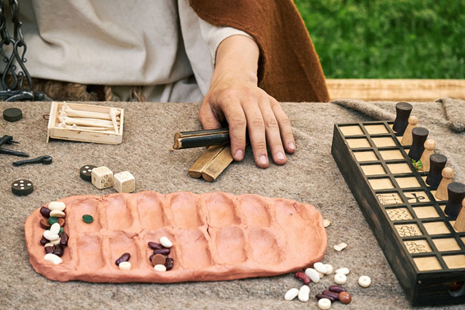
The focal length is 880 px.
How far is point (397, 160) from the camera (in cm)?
128.1
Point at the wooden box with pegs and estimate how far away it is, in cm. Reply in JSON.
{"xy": [85, 123], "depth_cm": 139.7}
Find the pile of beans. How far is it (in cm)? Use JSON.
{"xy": [53, 231], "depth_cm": 115.8}
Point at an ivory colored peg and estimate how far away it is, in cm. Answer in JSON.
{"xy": [444, 184], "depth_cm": 119.7}
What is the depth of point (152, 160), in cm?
136.5
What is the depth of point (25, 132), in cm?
140.7
